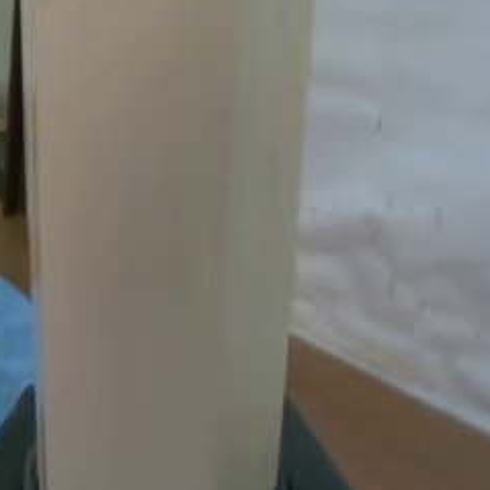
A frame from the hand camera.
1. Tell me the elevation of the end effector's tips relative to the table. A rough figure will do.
I'd estimate 0.25 m.
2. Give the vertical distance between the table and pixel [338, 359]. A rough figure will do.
It's 0.00 m up.
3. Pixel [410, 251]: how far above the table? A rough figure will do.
It's 0.12 m up.
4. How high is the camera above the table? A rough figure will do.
It's 0.30 m up.
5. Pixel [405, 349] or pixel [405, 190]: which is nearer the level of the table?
It's pixel [405, 349].
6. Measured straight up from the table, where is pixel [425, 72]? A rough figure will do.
Its height is 0.26 m.
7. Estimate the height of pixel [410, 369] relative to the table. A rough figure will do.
Its height is 0.02 m.
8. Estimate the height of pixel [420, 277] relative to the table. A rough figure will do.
Its height is 0.10 m.
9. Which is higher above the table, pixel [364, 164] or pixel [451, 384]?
Pixel [364, 164] is higher.
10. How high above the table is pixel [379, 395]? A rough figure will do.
Its height is 0.00 m.
